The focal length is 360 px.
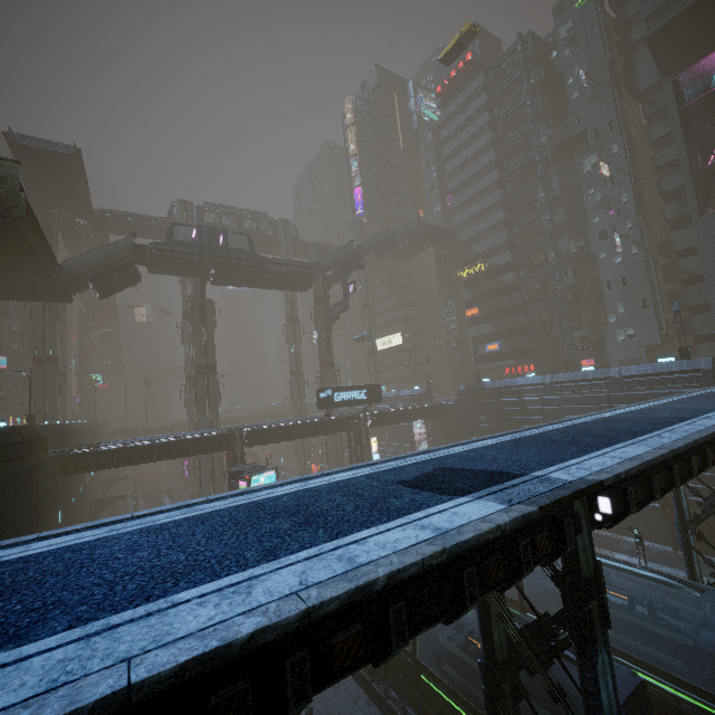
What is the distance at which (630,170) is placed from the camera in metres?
39.7

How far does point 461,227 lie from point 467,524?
58656mm

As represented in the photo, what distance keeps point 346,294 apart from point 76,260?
27362mm

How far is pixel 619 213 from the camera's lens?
4050cm

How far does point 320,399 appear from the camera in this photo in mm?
34625

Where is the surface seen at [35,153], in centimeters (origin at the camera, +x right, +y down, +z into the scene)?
(-3232, -2044, 3584)

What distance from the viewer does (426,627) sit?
16.7 feet

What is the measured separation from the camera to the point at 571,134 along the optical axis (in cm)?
4469

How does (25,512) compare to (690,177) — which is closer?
(25,512)

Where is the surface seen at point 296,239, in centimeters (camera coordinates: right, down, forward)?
(-1086, -2102, 6375)

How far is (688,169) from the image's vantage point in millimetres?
34312

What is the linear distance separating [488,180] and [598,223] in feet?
54.0

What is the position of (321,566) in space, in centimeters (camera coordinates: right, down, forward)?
(-37, 215, 368)

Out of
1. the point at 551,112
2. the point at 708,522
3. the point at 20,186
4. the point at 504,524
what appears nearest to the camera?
the point at 504,524

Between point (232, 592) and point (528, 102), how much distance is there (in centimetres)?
6117

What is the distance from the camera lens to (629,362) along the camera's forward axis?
1588 inches

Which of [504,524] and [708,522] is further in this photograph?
[708,522]

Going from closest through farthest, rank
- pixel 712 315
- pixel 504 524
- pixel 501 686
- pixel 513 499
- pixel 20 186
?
pixel 504 524
pixel 513 499
pixel 501 686
pixel 20 186
pixel 712 315

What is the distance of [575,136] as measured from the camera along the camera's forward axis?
4462cm

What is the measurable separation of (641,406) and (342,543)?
17.8 m

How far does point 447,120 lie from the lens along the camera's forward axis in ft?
191

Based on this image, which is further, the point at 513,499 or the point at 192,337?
the point at 192,337

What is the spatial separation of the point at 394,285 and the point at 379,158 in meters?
29.5
